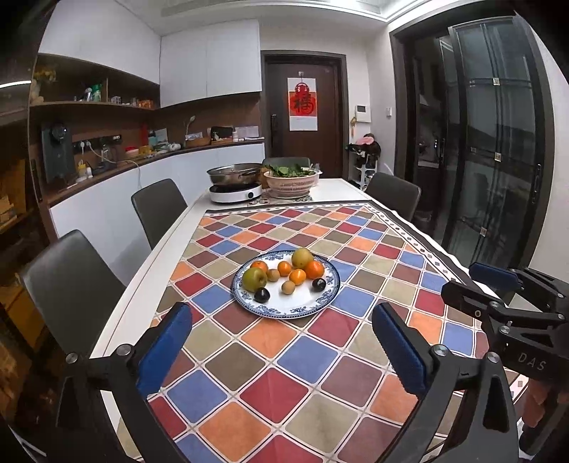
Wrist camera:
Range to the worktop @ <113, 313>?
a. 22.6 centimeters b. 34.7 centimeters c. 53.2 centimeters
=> b. 34.7 centimeters
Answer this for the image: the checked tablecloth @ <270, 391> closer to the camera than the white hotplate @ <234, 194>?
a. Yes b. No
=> a. Yes
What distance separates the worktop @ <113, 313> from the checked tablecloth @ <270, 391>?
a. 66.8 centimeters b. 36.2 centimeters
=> b. 36.2 centimeters
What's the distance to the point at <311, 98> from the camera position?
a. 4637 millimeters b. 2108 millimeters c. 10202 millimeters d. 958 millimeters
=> b. 2108 millimeters
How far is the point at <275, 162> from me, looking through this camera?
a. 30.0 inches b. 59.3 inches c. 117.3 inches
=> b. 59.3 inches
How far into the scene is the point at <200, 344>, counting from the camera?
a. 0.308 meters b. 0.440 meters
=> a. 0.308 meters
